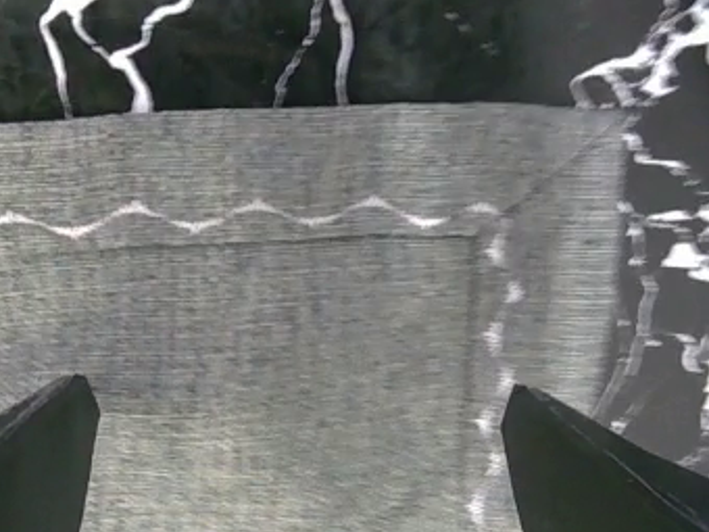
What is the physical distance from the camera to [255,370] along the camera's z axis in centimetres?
16.7

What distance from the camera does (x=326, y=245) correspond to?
0.165 meters

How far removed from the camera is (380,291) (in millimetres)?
169

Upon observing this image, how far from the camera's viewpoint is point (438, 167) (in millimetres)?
166

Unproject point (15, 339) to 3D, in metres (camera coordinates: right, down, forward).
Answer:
(-0.067, 0.014, 0.158)

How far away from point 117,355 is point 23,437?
50mm

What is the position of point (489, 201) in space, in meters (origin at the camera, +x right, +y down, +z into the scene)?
(0.027, -0.013, 0.169)

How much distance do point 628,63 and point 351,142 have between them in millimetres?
58

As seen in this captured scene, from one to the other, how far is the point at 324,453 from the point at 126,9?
9.7 centimetres

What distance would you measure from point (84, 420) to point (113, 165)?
0.048m

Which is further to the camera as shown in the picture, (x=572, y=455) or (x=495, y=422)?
(x=495, y=422)

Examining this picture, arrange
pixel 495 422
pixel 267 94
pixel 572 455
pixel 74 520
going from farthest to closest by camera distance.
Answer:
1. pixel 495 422
2. pixel 267 94
3. pixel 74 520
4. pixel 572 455

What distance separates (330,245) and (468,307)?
3.2 centimetres

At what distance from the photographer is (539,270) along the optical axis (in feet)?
0.571

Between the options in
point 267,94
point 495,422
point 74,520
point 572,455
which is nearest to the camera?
point 572,455

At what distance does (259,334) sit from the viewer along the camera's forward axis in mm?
166

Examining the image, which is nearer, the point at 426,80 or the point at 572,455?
the point at 572,455

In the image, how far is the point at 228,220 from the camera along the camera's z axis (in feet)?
0.527

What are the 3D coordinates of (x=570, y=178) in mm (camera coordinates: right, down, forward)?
(44, -18, 171)

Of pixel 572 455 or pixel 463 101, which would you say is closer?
pixel 572 455

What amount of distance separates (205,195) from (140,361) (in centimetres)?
3.6

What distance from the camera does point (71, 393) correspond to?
0.139 metres

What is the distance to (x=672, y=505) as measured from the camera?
0.090 m
